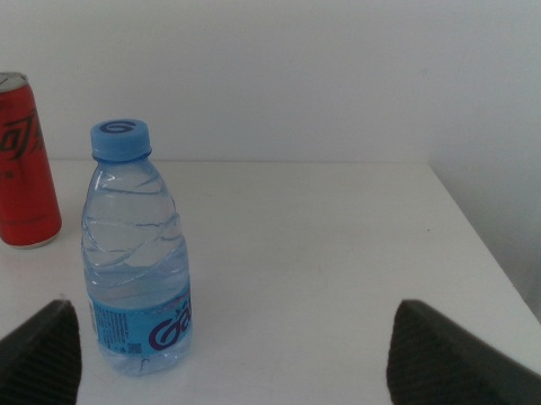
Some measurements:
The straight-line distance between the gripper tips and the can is 14 inches.
